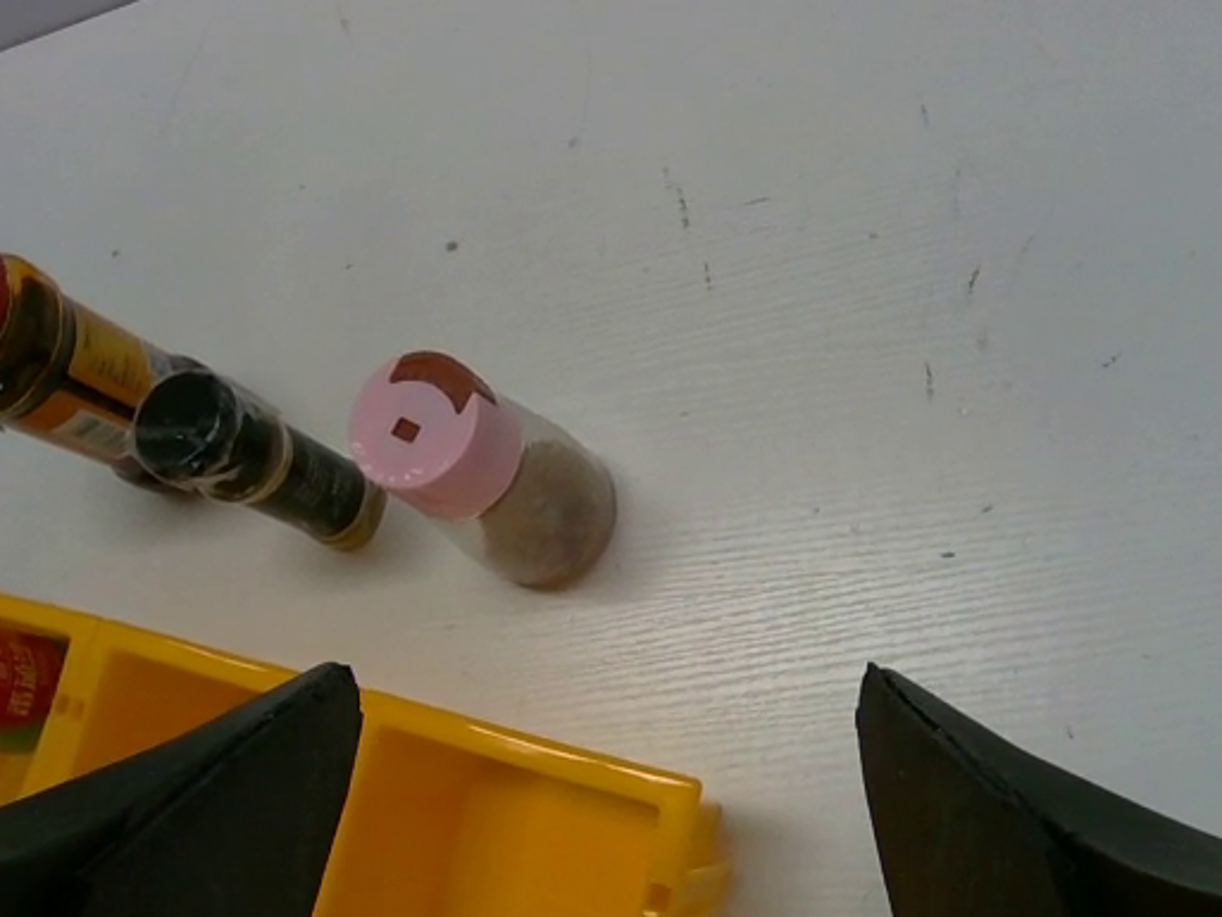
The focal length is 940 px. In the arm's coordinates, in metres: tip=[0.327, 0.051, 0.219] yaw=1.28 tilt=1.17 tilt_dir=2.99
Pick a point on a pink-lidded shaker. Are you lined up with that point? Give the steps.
Pink-lidded shaker: pixel (520, 496)
Going straight down, the gripper lands at: (800, 772)
Error right in the image ~ -0.083 m
Error up in the image ~ 0.090 m
Image right, in the arm's axes = (cos(yaw), sin(yaw)) = (cos(1.28), sin(1.28)) = (0.287, 0.958)
Image up, in the arm's axes = (-sin(yaw), cos(yaw)) = (-0.958, 0.287)
Move = error right * image right + error up * image up = -0.083 * (0.287, 0.958) + 0.090 * (-0.958, 0.287) = (-0.110, -0.054) m
New position = tip + move = (0.327, 0.051) + (-0.110, -0.054) = (0.217, -0.003) m
Length of the move = sqrt((-0.110)**2 + (-0.054)**2) = 0.123 m
Lined up (within 0.02 m)? 0.123 >= 0.02, so no
